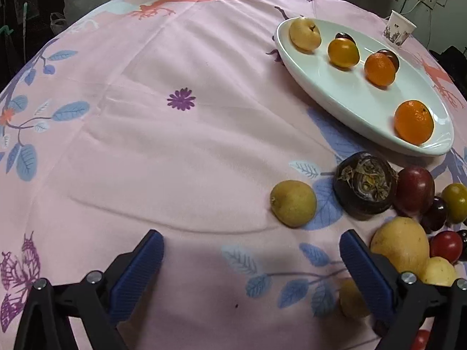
Hey, quick one: which is bigger in the real world, the small yellow-green fruit located at (293, 203) or the paper cup located at (398, 28)?
a: the small yellow-green fruit b: the paper cup
b
The small yellow-green fruit located at (293, 203) is the target. Does the paper cup located at (398, 28) need to go farther from the camera or closer to it to reach it? Choose one.
a: farther b: closer
b
choose one, left or right: which side of the small yellow-green fruit located at (293, 203) is the paper cup located at (398, 28) on in the picture?
a: left b: right
b
The small yellow-green fruit located at (293, 203) stays where it is. Does the paper cup located at (398, 28) need to move up or down in the image to get there?
a: up b: down
b
